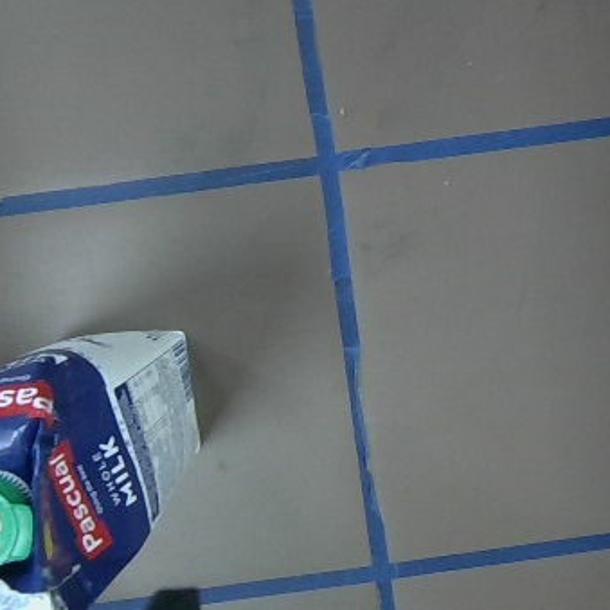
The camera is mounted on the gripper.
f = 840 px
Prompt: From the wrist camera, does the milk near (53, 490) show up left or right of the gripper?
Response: Left, that's it.

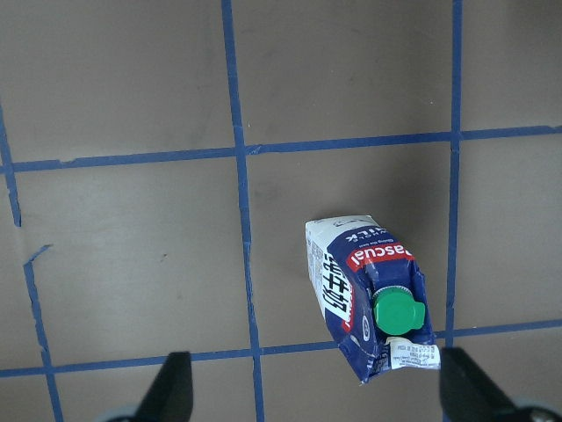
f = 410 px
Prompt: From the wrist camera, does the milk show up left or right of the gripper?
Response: Right, that's it.

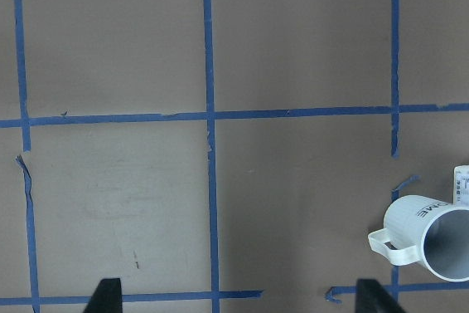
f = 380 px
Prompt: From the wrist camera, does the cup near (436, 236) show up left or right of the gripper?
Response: Right, that's it.

